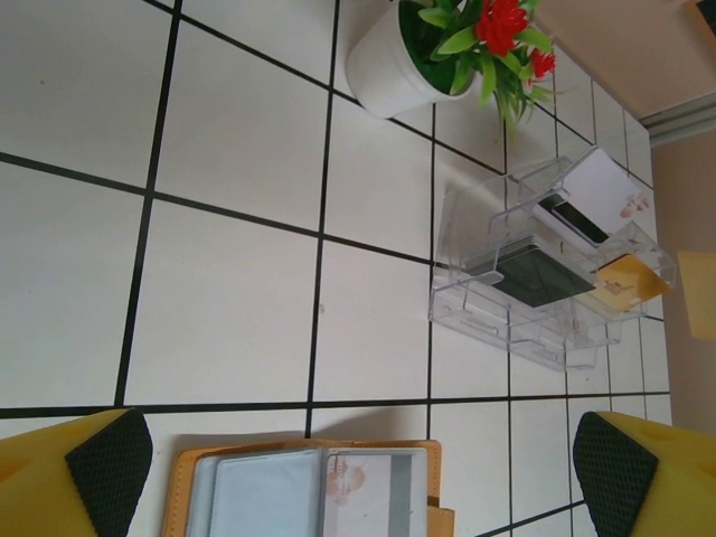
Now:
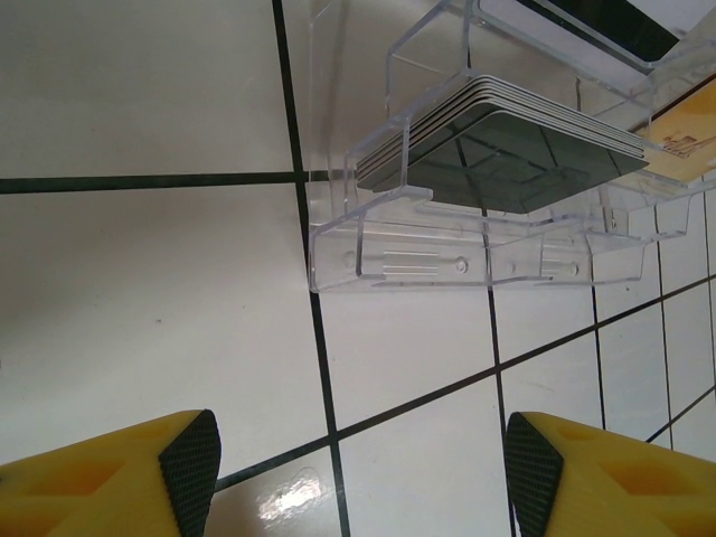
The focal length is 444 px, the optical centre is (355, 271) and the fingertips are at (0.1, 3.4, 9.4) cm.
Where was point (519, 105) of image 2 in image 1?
[545, 248]
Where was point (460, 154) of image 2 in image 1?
[515, 264]
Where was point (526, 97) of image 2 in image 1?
[547, 246]
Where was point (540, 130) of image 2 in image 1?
[551, 260]
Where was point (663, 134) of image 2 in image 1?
[604, 278]
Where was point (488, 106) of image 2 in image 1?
[532, 246]
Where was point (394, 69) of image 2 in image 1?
[493, 224]
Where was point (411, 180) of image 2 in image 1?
[497, 269]
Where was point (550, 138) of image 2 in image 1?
[554, 265]
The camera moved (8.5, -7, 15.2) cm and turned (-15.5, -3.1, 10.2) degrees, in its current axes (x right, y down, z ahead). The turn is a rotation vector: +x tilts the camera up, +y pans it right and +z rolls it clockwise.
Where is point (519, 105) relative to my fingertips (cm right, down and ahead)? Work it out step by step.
Match in image 1: (545, 248)
Lens distortion: small
Corrected for the turn = (545, 248) rotated by (15.5, 3.1, -10.2) degrees = (569, 81)
Shift in x = 569 - 519 = 50 px
Pixels from centre = 569 - 355 = 214 px
Depth = (focal length * move right - pixels from centre * move ahead) / shift = (444 * 8.5 - 214 * 15.2) / 50 = (3774 - 3252.8) / 50 = 521.2 / 50 = 10.4 cm
Right of the camera = (x - centre x) * depth / focal length = (519 - 355) * 10.4 / 444 = 3.8 cm
Down from the camera = (y - centre y) * depth / focal length = (105 - 271) * 10.4 / 444 = -3.9 cm
From the fingertips = (right, down, depth) - fingertips = (3.8, -3.9, 10.4) - (0.1, 3.4, 9.4) = (3.7, -7.3, 1.0) cm
Between the fingers? no
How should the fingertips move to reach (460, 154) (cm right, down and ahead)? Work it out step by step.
Match in image 1: (515, 264)
Lens distortion: small
Corrected for the turn = (515, 264) rotated by (15.5, 3.1, -10.2) degrees = (537, 106)
Shift in x = 537 - 460 = 77 px
Pixels from centre = 537 - 355 = 182 px
Depth = (focal length * move right - pixels from centre * move ahead) / shift = (444 * 8.5 - 182 * 15.2) / 77 = (3774 - 2766.4) / 77 = 1007.6 / 77 = 13.1 cm
Right of the camera = (x - centre x) * depth / focal length = (460 - 355) * 13.1 / 444 = 3.1 cm
Down from the camera = (y - centre y) * depth / focal length = (154 - 271) * 13.1 / 444 = -3.5 cm
From the fingertips = (right, down, depth) - fingertips = (3.1, -3.5, 13.1) - (0.1, 3.4, 9.4) = (3.0, -6.9, 3.7) cm
Between the fingers? no
